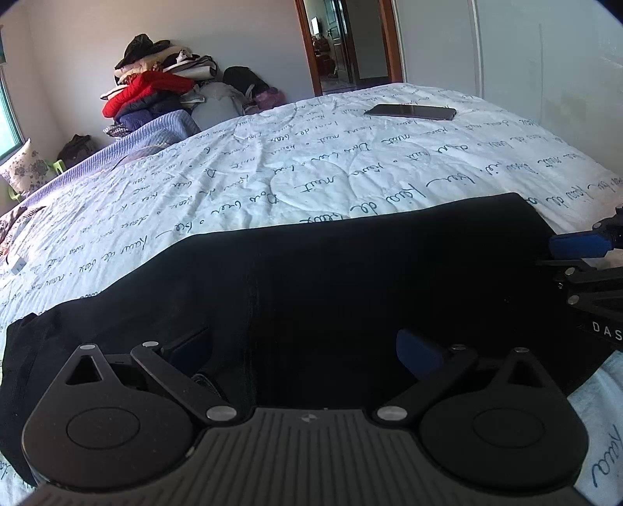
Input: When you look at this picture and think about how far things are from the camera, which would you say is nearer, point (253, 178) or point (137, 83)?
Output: point (253, 178)
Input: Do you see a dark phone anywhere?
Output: yes
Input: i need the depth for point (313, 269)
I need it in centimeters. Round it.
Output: 19 centimeters
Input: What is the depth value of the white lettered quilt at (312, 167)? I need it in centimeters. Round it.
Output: 34 centimeters
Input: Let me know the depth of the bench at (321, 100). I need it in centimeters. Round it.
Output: I don't see the bench anywhere in the frame.
